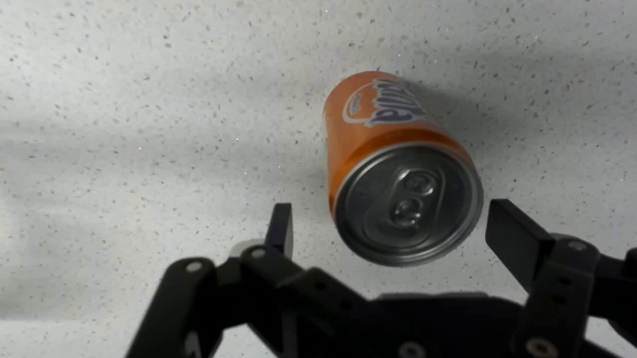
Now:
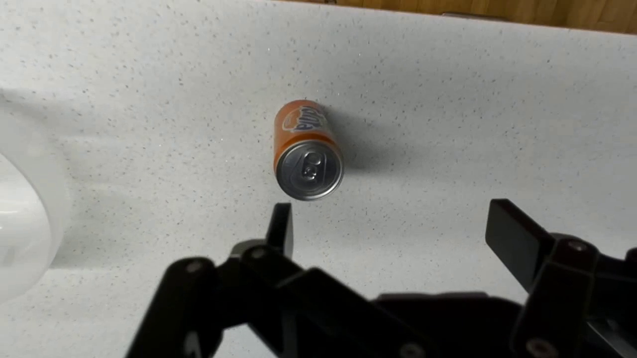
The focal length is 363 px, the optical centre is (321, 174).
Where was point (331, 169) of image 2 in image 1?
[453, 202]
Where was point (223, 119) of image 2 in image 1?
[239, 105]
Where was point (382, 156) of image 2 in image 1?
[498, 169]
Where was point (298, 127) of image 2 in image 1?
[381, 116]
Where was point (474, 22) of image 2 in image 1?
out of view
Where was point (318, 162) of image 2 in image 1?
[428, 190]
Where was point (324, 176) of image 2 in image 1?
[436, 215]
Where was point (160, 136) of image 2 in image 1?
[140, 133]
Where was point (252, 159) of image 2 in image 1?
[285, 171]
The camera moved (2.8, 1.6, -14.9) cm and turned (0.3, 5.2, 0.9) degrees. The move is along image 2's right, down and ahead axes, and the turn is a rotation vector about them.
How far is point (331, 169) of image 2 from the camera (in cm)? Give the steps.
Same point in image 1: (453, 202)
Lens distortion: small
Without the rotation = (453, 202) rotated by (-0.3, -5.2, -0.9) degrees = (417, 201)
Disparity in x = 417 - 331 = 86 px
Pixels from centre = 417 - 321 = 96 px
Depth = (focal length × move right - pixels from centre × move ahead) / disparity = (363 × 2.8 - 96 × (-14.9)) / 86 = (1016.4 - (-1430.4)) / 86 = 2446.8 / 86 = 28.5 cm
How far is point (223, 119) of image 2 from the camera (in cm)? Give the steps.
Same point in image 1: (239, 105)
Lens distortion: small
Without the rotation = (239, 105) rotated by (-0.3, -5.2, -0.9) degrees = (203, 107)
Disparity in x = 203 - 223 = -20 px
Pixels from centre = 203 - 321 = -118 px
Depth = (focal length × move right - pixels from centre × move ahead) / disparity = (363 × 2.8 - (-118) × (-14.9)) / (-20) = (1016.4 - 1758.2) / (-20) = -741.8 / (-20) = 37.1 cm
